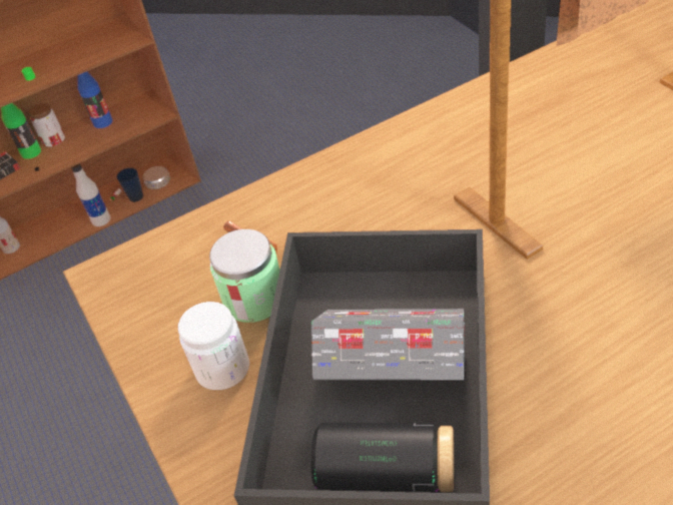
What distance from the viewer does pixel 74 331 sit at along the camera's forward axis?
2.358 m

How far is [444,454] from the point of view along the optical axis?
0.841 metres

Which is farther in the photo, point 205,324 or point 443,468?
point 205,324

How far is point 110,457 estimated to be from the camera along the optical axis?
80.72 inches

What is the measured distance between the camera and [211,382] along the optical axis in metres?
1.007

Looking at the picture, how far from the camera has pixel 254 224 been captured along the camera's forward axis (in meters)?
1.227

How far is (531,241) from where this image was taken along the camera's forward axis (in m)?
1.113

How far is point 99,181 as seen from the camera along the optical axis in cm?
276.9

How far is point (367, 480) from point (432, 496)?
7.7 cm

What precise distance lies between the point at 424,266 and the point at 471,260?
65 mm

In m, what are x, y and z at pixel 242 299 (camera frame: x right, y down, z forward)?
(-0.120, 0.060, 1.054)

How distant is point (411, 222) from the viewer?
1.186 meters

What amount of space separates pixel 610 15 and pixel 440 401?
1.724 feet

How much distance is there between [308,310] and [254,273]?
104 mm

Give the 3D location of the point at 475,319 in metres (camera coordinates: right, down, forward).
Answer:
(0.179, 0.086, 1.045)

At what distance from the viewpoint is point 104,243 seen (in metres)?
2.596

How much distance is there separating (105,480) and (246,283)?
118.8cm

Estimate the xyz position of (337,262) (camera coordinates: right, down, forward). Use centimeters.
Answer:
(0.1, 1.3, 111.8)

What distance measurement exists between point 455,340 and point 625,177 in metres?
0.468
